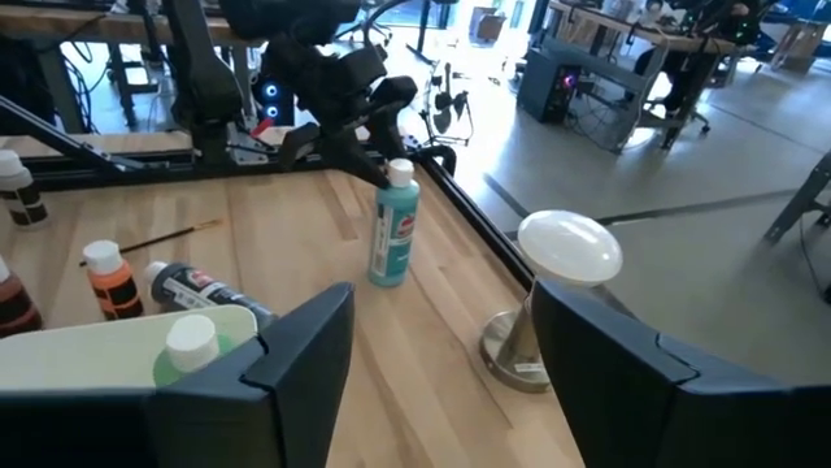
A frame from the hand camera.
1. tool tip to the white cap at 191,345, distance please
197 mm
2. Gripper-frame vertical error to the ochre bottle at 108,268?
down: 114 mm
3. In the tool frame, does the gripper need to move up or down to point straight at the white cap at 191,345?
down
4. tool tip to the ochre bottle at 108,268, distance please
405 mm
